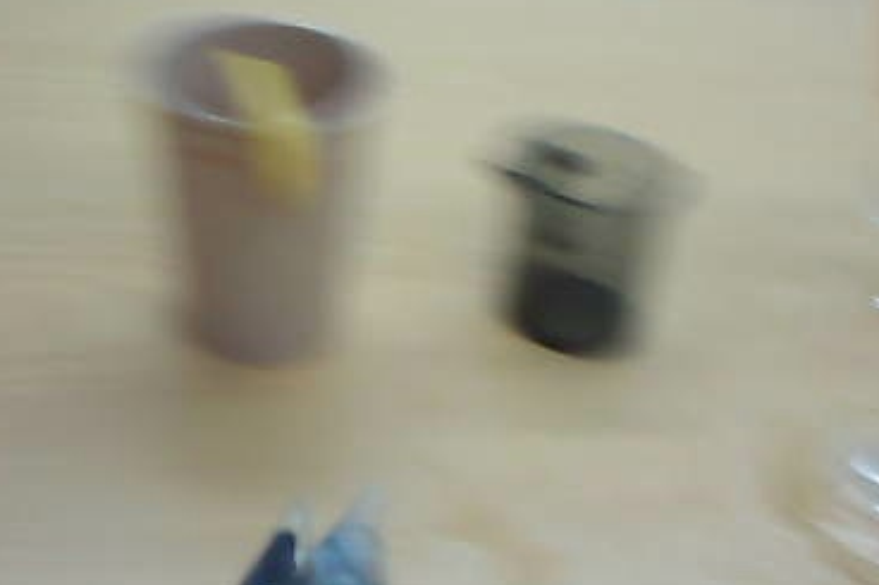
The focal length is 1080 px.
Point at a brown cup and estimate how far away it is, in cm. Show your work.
Position in the image: (261, 254)
Opposite edges: (266, 20), (266, 361)
Apparent size = 361 − 20 = 341 px
Actual size ≈ 11.1 cm
Distance from the camera = focal length × actual size / apparent size = 1080 × 11.1 / 341 = 35.2 cm
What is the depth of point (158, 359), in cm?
34.7
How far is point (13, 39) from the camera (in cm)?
54.1
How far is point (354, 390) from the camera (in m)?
0.344
